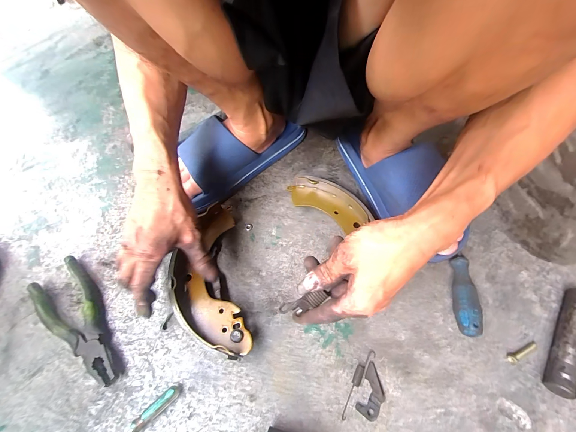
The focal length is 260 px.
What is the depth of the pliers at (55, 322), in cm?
34.7
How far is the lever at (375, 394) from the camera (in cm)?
29.1
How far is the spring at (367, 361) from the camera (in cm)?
29.8
